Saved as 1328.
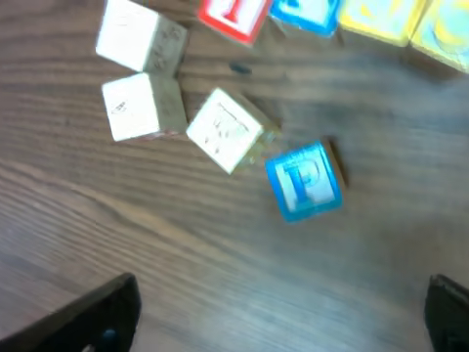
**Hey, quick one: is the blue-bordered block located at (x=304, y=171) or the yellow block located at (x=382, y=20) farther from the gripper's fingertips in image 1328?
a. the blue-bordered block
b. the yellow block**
b

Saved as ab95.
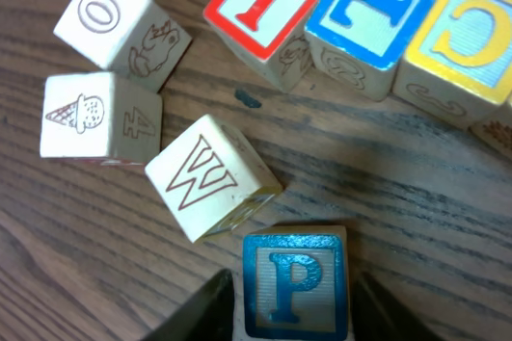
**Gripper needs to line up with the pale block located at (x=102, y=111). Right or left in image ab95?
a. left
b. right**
a

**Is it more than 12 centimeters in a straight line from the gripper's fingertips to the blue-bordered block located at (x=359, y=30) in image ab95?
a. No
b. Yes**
a

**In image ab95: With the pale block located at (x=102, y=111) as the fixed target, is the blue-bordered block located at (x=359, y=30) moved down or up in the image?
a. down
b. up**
a

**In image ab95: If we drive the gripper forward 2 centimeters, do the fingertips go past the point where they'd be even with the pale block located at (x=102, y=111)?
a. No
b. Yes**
a

